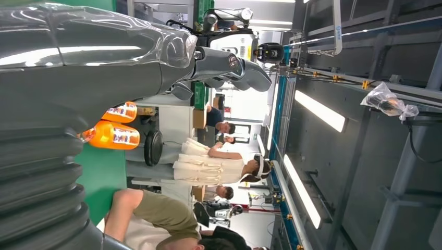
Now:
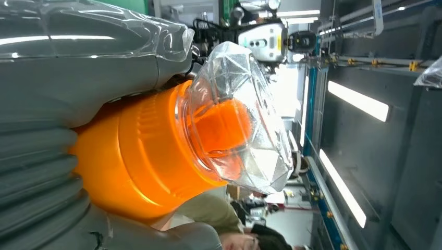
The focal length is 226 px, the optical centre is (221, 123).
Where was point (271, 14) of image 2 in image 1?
[243, 24]
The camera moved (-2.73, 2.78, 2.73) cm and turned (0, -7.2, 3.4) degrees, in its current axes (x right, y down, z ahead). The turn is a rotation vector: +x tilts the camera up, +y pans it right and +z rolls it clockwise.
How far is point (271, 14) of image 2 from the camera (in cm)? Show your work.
Match in image 1: (243, 24)
Lens distortion: small
With the camera's turn undone = (243, 24) rotated by (0, 7.2, -3.4) degrees = (266, 20)
Parallax in y = 20 - 14 = 6 px, too small to triangulate
Estimated depth ≈ 146.2 cm
